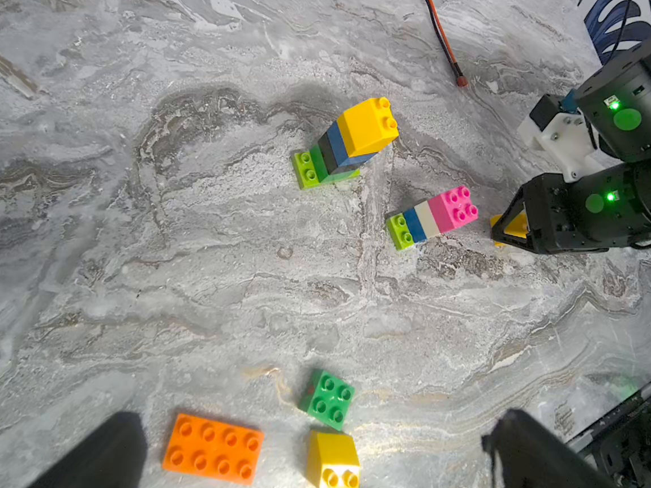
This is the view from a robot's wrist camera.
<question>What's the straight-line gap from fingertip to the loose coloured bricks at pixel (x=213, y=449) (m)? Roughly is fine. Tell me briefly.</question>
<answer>Looks like 0.21 m.</answer>
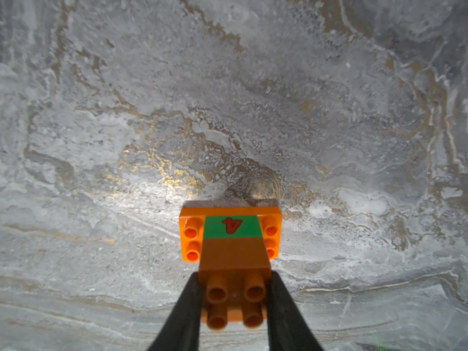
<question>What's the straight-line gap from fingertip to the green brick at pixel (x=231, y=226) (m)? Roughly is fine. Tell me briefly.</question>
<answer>Looks like 0.03 m.</answer>
